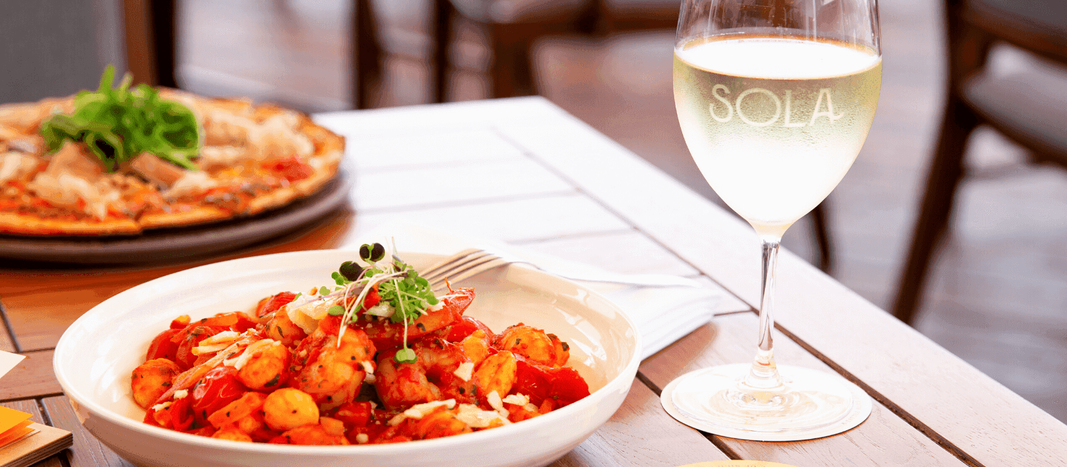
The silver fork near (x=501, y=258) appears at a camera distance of 66.0 cm.
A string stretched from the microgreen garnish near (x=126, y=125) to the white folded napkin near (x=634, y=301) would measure 37.3 cm.
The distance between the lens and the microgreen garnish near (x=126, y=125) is 90.5 cm.
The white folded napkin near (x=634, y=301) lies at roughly 69.5 cm from the camera.
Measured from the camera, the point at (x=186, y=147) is 92.7 cm away.
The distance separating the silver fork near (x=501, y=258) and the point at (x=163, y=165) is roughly 31.1 cm.
